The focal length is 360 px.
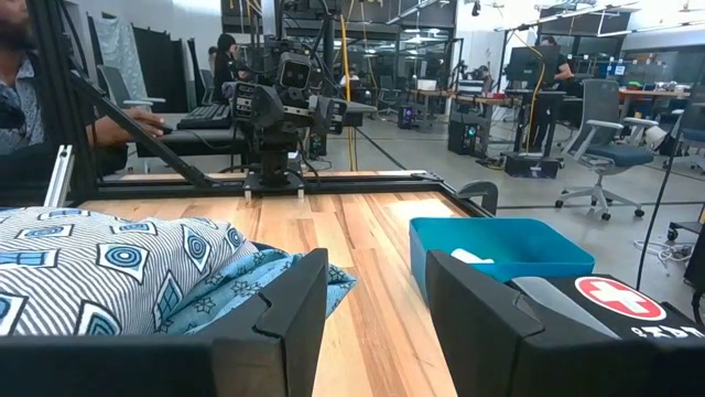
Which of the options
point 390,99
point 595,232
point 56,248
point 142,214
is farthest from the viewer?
point 390,99

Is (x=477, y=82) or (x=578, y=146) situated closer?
(x=578, y=146)

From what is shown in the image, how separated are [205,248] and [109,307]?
58 millimetres

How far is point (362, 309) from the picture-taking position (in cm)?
39.7

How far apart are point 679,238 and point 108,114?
11.241ft

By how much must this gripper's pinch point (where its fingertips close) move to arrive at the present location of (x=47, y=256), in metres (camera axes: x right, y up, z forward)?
(-0.108, 0.001, 0.006)

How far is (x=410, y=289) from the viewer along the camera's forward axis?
435 mm

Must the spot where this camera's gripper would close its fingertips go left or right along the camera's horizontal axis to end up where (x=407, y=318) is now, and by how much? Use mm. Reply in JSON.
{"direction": "right", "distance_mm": 51}

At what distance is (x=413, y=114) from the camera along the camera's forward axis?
5999 millimetres

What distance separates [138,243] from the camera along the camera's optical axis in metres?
0.136

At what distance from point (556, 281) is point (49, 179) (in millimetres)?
861

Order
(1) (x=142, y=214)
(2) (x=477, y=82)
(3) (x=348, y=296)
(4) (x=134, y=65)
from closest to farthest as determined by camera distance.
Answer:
(3) (x=348, y=296) < (1) (x=142, y=214) < (4) (x=134, y=65) < (2) (x=477, y=82)

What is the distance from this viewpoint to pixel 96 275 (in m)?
0.114

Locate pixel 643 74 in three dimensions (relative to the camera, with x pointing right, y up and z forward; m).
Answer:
(3.785, 1.626, 4.571)

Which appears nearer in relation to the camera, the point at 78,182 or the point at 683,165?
the point at 78,182

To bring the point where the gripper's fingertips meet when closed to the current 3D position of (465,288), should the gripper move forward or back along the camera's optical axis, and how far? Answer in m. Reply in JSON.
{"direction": "back", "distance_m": 0.031}

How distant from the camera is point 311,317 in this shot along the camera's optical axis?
0.083 metres

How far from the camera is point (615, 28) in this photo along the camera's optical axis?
187.90 inches

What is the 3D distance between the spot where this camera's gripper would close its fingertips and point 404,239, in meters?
0.466

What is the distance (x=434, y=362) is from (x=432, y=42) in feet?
19.349

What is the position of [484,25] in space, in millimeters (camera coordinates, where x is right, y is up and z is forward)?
(1994, 2590, 5279)

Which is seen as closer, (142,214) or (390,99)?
(142,214)

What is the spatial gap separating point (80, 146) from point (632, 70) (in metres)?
6.018

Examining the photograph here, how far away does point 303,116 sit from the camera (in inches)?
25.55

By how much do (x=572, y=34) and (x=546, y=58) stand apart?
1.488 metres

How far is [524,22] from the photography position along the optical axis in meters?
5.145

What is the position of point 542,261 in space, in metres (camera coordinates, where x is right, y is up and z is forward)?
(0.254, -0.080, 0.469)
